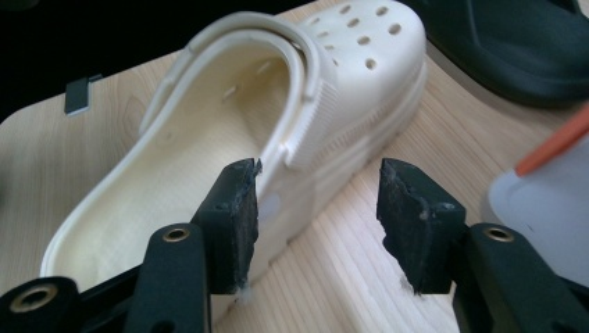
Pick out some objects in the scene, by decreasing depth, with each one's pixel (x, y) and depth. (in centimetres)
- black plastic clip: [77, 92]; 28.9 cm
- white and orange object: [545, 197]; 16.6 cm
- cream clog shoe: [316, 99]; 11.7 cm

